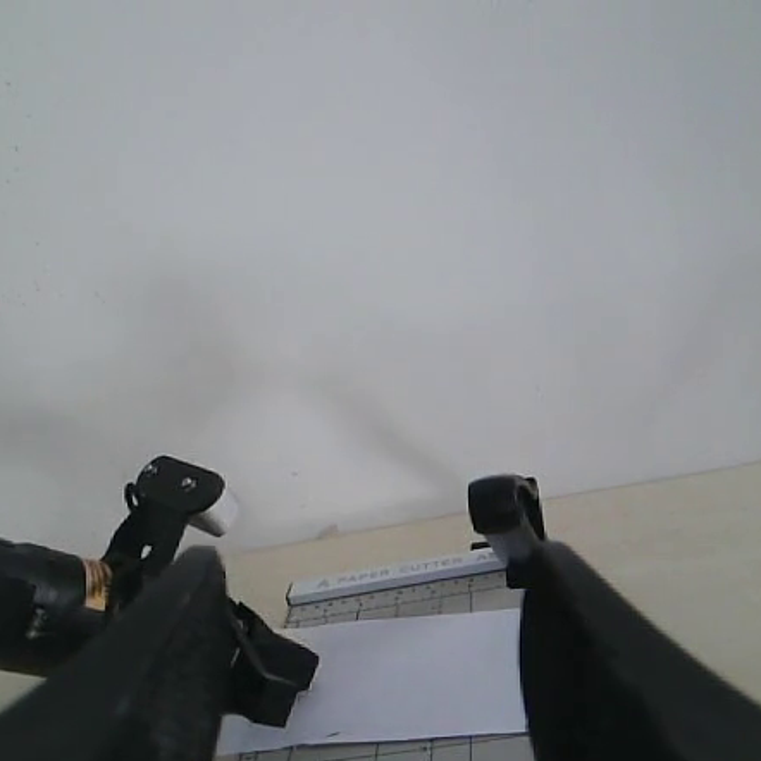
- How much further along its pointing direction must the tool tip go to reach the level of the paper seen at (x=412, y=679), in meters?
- The paper seen at (x=412, y=679): 0.307 meters.
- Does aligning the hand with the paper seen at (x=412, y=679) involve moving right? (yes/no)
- yes
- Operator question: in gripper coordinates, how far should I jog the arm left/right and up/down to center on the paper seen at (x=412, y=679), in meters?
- Shift 0.024 meters to the right and 0.271 meters down.
